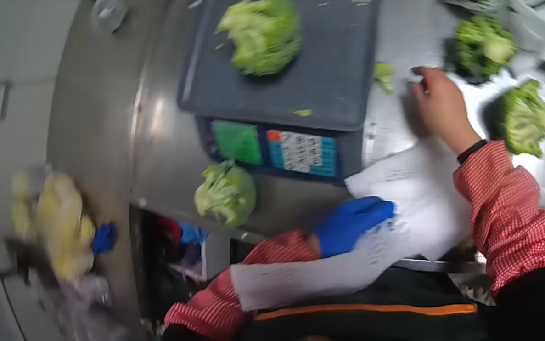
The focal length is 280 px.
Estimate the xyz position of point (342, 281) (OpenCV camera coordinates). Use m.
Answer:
(0.077, 0.135, 0.314)

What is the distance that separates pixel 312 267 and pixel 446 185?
0.855 feet

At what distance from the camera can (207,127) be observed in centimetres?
50.6

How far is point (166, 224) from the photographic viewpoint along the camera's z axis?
1.194 m

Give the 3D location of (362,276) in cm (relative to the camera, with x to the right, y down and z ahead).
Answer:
(10.4, 13.4, 32.1)

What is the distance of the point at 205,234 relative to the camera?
3.618 ft

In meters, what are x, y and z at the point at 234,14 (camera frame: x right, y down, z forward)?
(-0.061, -0.192, 0.319)

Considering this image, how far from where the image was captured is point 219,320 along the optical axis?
30.0cm

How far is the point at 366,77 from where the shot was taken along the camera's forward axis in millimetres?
353

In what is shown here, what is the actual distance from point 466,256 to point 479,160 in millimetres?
242

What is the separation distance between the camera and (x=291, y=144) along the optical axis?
45.4 centimetres

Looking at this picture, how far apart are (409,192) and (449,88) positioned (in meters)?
0.171

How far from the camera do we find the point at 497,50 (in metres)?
0.295

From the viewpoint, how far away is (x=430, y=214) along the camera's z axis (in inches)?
14.78

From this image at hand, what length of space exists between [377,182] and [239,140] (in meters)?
0.248

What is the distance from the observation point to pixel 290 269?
0.299 m
